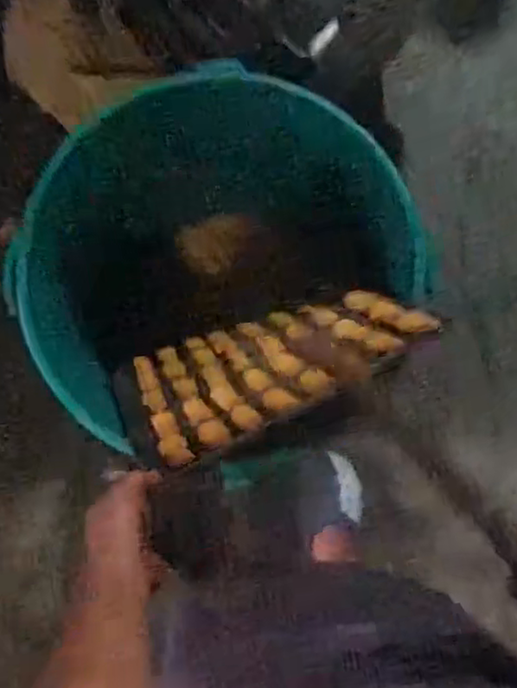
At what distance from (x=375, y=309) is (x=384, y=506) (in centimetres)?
23.7

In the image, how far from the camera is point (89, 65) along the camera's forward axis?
124.3cm

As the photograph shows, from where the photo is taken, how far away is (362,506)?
2.114ft

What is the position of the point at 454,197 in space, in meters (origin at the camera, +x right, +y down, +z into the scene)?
(0.382, -0.285, 1.334)

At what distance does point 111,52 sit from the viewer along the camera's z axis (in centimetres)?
124.8

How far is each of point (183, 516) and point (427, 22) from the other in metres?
1.038

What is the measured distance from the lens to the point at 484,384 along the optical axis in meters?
1.385

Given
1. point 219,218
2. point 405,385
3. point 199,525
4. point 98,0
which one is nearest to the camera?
point 199,525

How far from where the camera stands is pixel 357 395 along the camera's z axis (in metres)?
0.661

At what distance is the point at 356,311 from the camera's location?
0.808 meters

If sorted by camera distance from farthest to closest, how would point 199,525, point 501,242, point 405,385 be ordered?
point 501,242
point 405,385
point 199,525

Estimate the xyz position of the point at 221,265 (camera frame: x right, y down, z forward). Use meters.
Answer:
(-0.052, -0.111, 0.977)

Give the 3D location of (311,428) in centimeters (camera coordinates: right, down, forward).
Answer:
(5.1, 8.1, 65.1)

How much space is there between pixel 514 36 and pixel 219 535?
113.5 centimetres

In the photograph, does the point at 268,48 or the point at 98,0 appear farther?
the point at 98,0

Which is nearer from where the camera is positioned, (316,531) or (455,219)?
(316,531)

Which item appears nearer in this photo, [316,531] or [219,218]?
[316,531]

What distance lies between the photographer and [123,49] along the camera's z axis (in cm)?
125.1

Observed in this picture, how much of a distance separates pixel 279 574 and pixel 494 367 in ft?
2.959

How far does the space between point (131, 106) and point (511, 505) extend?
105.0cm

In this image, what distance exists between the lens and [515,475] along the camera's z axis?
4.496 ft

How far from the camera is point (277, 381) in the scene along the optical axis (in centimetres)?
72.3

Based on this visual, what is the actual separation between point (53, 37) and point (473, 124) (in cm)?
77.8
